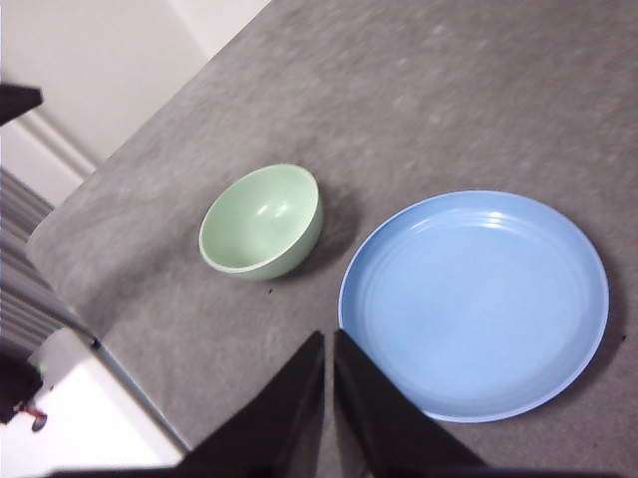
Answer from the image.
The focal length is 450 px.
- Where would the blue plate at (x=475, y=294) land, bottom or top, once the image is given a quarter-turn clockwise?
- bottom
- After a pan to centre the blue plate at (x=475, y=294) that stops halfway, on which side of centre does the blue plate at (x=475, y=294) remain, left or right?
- right
